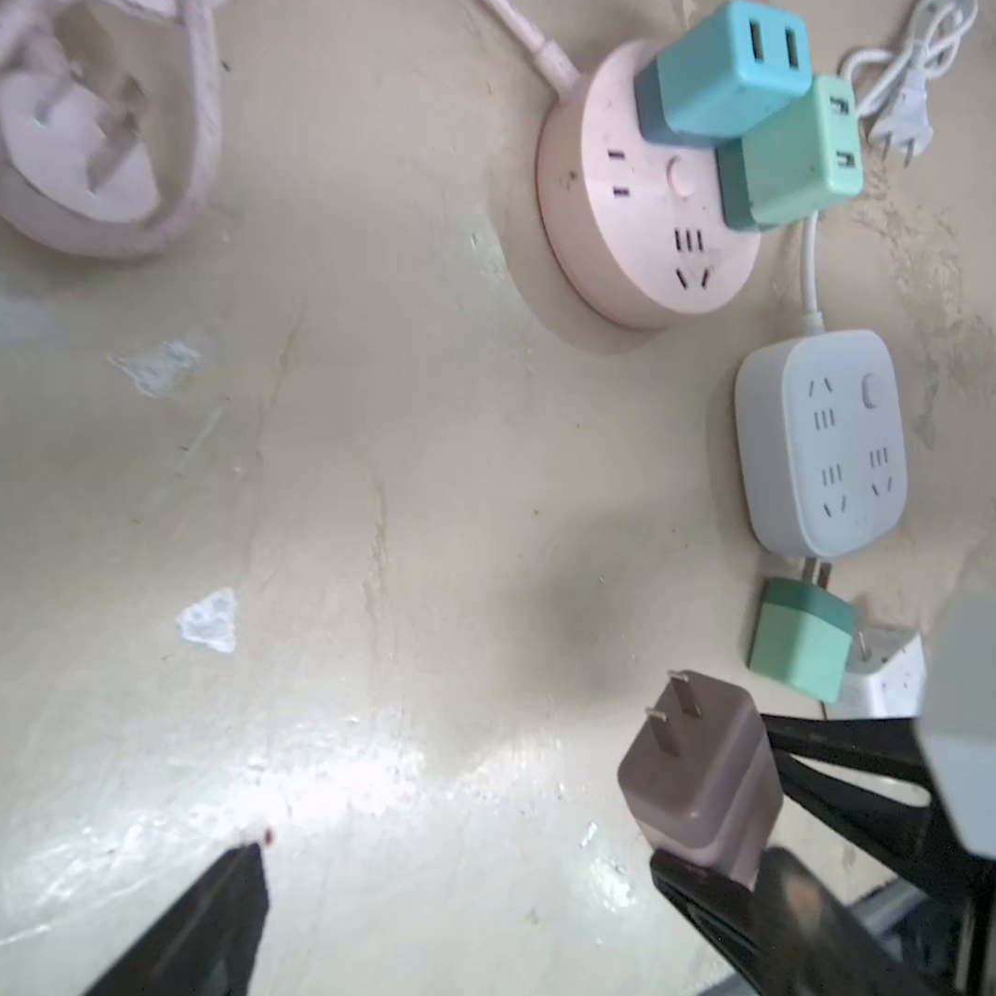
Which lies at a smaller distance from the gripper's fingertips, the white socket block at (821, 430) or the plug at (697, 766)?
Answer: the plug
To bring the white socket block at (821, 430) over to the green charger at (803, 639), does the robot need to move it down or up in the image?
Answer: down
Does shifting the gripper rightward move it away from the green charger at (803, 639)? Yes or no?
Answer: no
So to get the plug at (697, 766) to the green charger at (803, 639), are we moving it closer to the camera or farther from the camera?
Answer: farther
